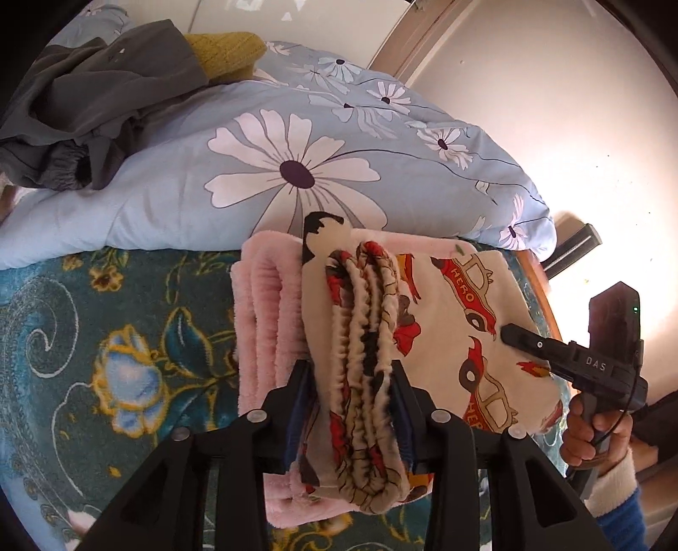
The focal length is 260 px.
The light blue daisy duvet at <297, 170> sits 24.1 centimeters from the camera.
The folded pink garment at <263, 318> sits 13.3 centimeters from the camera.
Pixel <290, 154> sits 24.8 centimeters from the camera.
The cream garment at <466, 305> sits 19.6 centimeters from the camera.
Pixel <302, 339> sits 11.8 centimeters from the camera.
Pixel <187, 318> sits 18.0 centimeters from the camera.
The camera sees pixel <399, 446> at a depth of 7.6 centimeters.
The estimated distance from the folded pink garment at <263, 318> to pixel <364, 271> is 5.8 centimeters.
